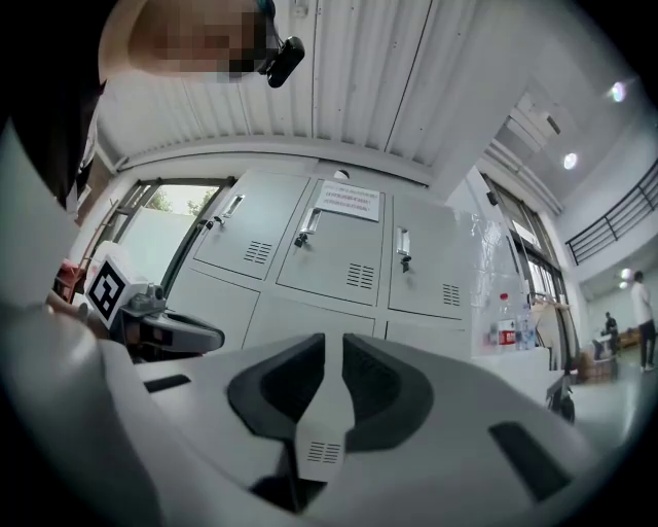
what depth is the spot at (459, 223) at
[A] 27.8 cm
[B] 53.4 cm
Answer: B
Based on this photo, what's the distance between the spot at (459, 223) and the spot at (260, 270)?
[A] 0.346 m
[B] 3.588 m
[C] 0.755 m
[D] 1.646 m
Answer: C
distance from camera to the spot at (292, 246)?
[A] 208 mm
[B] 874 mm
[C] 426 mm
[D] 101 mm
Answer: C
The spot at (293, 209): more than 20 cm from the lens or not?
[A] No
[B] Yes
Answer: B
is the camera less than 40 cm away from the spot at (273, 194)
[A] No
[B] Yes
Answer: A
